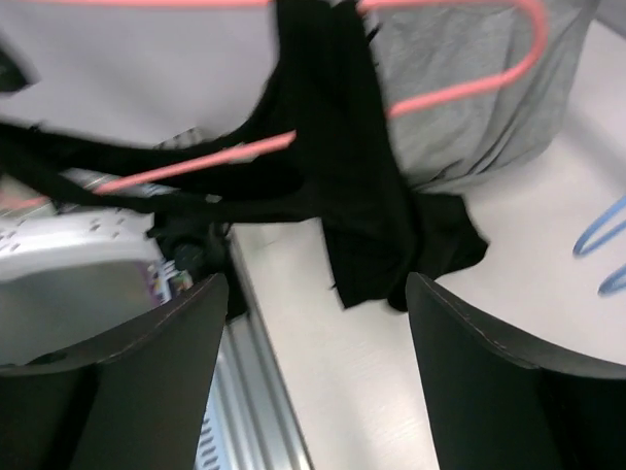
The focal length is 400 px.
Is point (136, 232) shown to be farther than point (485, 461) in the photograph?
Yes

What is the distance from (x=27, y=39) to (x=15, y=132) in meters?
0.417

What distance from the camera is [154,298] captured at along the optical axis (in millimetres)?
604

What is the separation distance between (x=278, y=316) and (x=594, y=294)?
0.389 m

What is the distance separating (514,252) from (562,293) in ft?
0.240

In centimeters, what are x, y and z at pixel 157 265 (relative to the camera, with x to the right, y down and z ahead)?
(-24.5, 4.8, 63.3)

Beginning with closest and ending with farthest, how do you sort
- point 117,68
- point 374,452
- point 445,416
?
point 445,416
point 374,452
point 117,68

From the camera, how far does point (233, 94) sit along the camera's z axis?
733 millimetres

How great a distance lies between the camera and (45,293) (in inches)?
26.20

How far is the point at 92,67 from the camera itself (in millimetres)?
617

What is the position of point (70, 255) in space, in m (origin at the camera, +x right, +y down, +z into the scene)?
(-0.279, 0.023, 0.463)

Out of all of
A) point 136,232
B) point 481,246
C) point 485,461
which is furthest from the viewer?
point 481,246

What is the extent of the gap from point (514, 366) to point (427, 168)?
44.6 cm

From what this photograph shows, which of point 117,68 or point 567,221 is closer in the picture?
point 567,221

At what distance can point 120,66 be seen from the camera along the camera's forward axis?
630 millimetres

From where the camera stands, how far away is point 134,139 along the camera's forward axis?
74.6 cm

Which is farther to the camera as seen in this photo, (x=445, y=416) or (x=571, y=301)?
(x=571, y=301)

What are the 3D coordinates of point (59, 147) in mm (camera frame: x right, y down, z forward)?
(-170, -58, 270)

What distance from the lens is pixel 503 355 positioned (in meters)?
0.076

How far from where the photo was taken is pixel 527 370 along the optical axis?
0.211 feet

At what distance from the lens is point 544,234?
513 millimetres

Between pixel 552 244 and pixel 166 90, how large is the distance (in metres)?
0.640

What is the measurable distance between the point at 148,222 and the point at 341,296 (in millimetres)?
254
